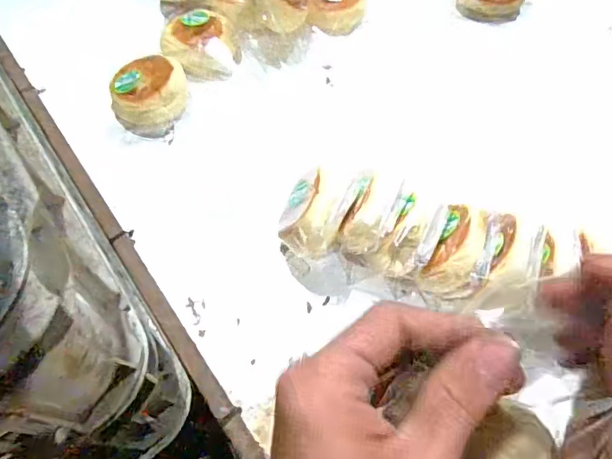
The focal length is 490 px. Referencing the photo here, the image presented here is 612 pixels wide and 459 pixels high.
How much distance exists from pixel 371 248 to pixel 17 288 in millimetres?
301

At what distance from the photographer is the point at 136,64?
558 mm

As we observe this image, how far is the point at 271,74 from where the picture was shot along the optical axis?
0.60 meters

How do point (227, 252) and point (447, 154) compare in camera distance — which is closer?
point (227, 252)

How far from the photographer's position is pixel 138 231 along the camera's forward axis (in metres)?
0.51

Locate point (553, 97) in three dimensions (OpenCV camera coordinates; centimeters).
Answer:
(29.6, -15.9, 59.7)

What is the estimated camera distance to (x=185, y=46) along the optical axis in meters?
0.59

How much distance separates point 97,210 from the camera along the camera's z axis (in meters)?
0.51

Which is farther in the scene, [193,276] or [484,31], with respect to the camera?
[484,31]

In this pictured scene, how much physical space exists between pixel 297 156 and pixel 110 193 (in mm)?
210

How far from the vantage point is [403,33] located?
63.8cm

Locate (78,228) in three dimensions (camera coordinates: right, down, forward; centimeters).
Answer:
(-17.1, -0.1, 36.8)

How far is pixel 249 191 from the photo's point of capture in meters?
0.55

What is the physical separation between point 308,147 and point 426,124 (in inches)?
5.57

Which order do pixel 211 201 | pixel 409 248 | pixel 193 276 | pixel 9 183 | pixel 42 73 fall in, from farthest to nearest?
pixel 42 73
pixel 211 201
pixel 193 276
pixel 409 248
pixel 9 183

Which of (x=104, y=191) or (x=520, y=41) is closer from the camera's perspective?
(x=104, y=191)

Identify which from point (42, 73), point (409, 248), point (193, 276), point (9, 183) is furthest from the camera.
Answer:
point (42, 73)

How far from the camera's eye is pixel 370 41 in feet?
2.06

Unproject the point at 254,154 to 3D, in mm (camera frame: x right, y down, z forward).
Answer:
(-60, -86, 568)

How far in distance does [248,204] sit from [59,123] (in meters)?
0.25

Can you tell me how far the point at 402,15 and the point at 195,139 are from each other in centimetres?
32.2

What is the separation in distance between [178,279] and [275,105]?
0.24 metres

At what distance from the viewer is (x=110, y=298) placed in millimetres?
337
